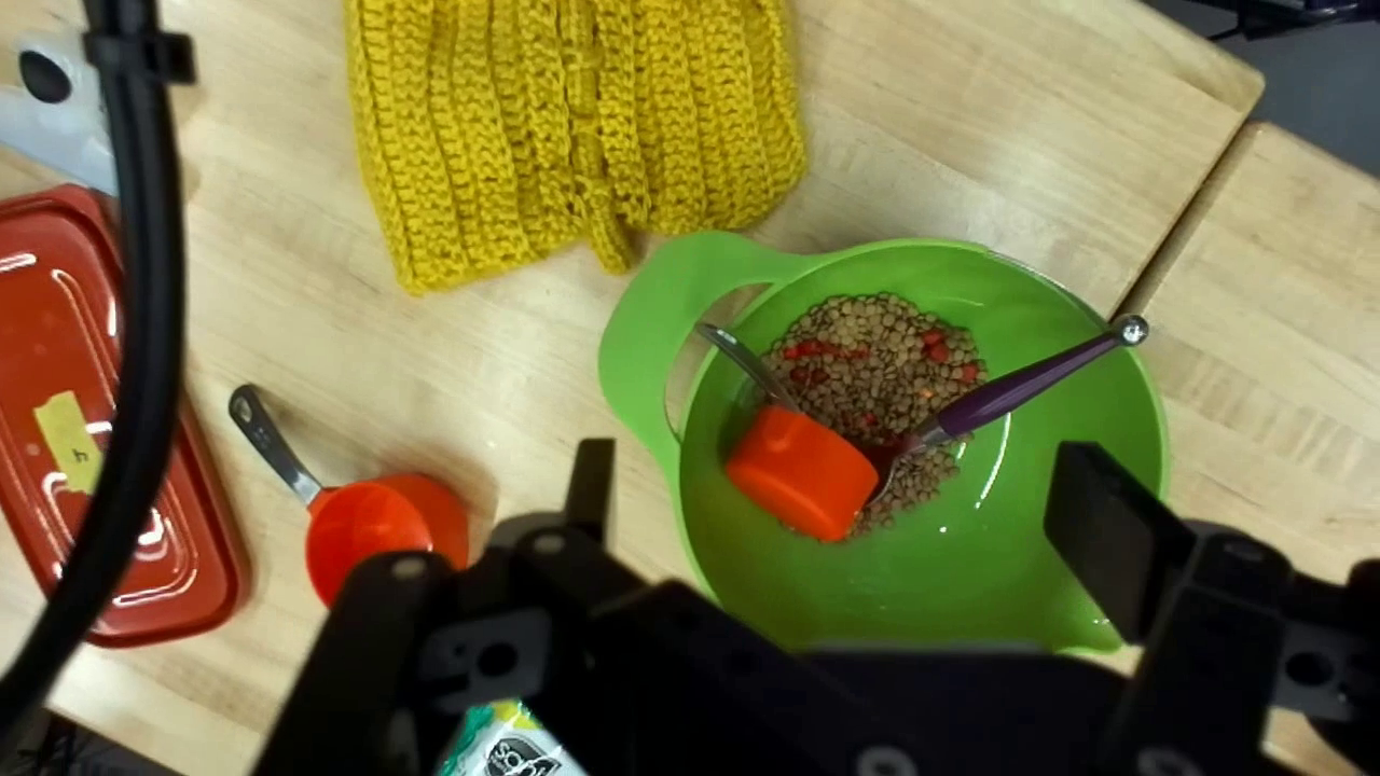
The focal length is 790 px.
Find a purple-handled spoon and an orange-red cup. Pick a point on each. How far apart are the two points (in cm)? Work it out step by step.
Purple-handled spoon: pixel (1004, 392), depth ≈ 31.1 cm
Orange-red cup: pixel (803, 473), depth ≈ 32.4 cm
Gap across the image ≈ 8.4 cm
Depth gap = 32.4 − 31.1 = 1.3 cm
Straight-line distance = √(gap across the image² + depth gap²) = √(8.4² + 1.3²) = 8.5 cm
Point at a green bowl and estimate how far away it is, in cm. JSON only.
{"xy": [948, 581], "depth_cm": 37.4}
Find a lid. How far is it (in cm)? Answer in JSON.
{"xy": [50, 334], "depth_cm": 40.0}
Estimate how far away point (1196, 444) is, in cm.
38.5
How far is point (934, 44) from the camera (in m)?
0.35
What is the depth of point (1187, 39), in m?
0.35
